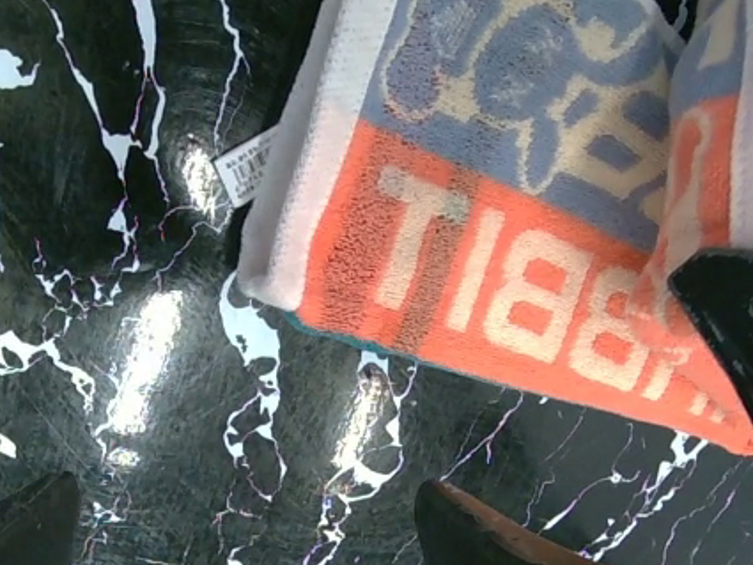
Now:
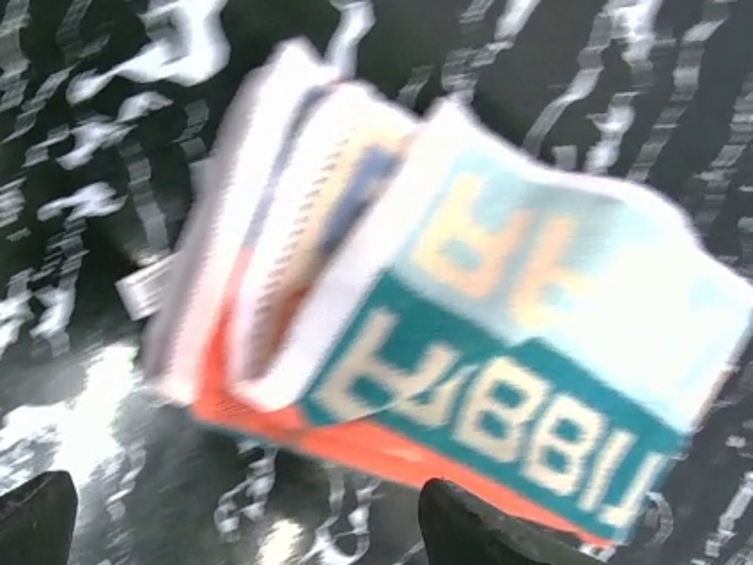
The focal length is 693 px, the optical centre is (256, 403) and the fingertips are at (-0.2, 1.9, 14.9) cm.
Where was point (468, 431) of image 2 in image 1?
[508, 324]
